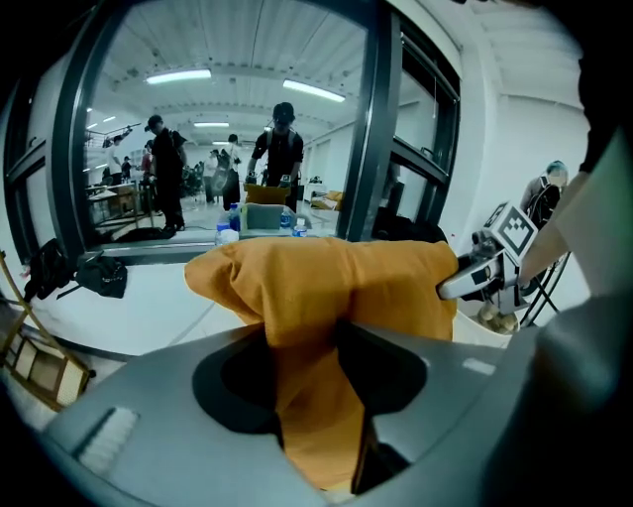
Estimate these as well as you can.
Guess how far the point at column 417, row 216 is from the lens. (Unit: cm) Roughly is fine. About 132 centimetres.
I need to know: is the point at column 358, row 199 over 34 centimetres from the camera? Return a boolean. True
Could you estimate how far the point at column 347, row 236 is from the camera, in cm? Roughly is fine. It's 93 centimetres away.
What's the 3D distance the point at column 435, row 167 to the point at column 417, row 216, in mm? That's roughly 533 millimetres.
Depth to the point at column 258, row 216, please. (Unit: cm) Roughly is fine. The camera is 100 centimetres from the point at column 258, row 216.
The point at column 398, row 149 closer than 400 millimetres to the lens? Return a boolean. False
